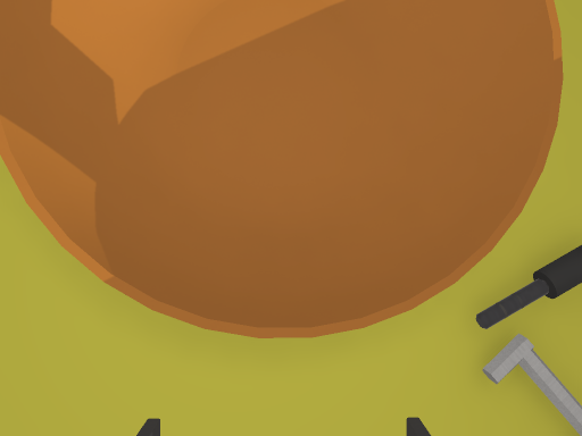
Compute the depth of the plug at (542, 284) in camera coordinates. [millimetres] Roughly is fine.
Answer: 195
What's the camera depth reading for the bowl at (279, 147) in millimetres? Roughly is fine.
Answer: 195
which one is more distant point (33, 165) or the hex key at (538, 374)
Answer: hex key at (538, 374)
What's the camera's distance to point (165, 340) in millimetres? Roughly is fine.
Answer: 188
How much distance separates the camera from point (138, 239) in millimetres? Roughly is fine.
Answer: 166
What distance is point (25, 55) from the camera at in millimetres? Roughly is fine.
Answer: 162
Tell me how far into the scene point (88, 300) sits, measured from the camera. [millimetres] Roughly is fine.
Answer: 186
